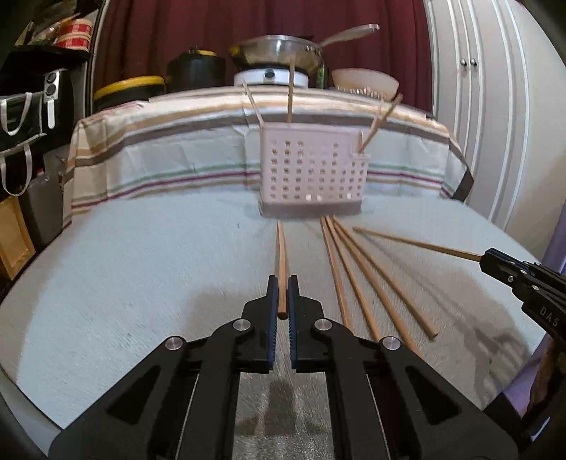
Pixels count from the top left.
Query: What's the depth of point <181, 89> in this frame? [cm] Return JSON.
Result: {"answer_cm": 54.7}
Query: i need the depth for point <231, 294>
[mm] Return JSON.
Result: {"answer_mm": 198}
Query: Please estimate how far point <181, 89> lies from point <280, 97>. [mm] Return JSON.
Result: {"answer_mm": 354}
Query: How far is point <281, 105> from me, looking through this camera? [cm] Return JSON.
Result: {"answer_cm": 46.2}
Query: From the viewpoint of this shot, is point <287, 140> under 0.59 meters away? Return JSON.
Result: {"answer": true}
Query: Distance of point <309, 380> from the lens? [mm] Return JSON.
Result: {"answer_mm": 124}
